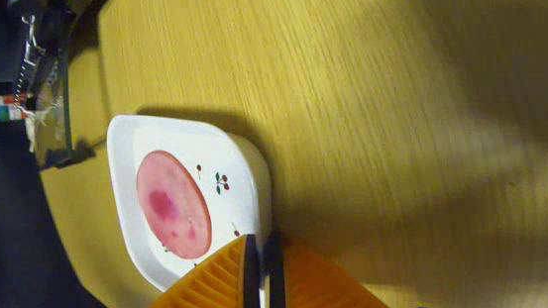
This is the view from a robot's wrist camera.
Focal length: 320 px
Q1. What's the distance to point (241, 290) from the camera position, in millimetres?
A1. ~107 mm

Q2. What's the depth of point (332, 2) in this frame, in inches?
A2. ~4.8 in

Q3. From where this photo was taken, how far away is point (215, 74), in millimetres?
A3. ~177 mm

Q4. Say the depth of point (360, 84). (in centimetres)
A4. ~12.8 cm

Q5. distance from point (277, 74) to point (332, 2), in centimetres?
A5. ~4.7 cm

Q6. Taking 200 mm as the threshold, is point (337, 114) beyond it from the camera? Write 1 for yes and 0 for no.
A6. 0

